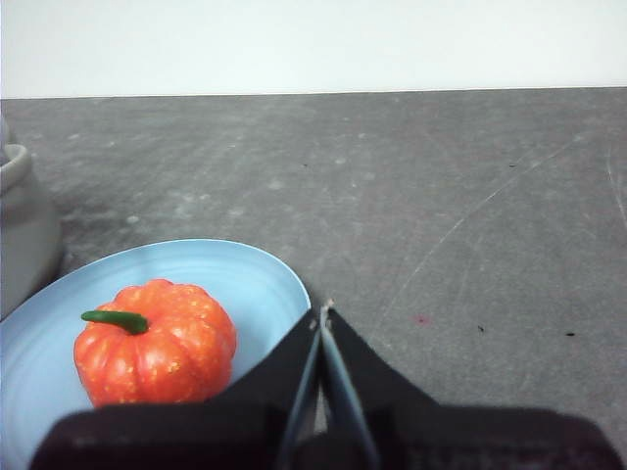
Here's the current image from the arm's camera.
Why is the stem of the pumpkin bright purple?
It isn't purple; it's green.
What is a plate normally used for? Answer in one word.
Serving
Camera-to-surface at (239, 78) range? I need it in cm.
Approx. 76.7 cm.
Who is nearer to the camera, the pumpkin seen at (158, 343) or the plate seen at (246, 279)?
The pumpkin.
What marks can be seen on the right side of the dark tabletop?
It has pale, thin scratch-like lines and a few small specks, one of them reddish.
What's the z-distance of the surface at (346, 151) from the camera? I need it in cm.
Approx. 53.4 cm.
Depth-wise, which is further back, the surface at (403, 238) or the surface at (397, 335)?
The surface at (403, 238).
